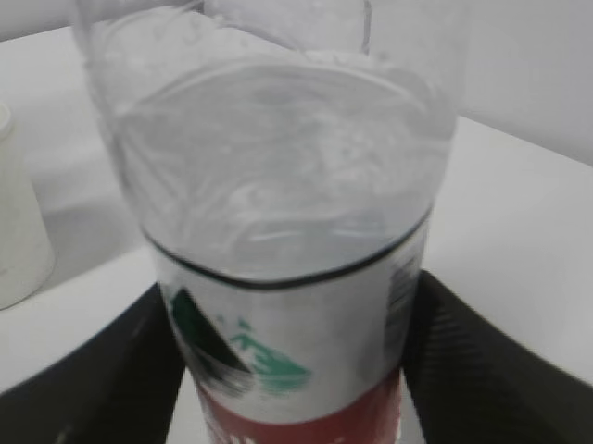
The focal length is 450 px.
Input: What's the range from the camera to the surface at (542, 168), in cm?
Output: ~28.0 cm
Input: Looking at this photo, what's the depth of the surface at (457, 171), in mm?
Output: ~283 mm
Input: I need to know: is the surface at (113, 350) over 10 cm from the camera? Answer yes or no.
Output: no
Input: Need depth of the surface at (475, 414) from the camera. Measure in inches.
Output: ~3.0 in
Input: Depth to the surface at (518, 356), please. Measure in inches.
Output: ~3.1 in
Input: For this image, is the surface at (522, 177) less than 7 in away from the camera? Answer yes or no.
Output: no
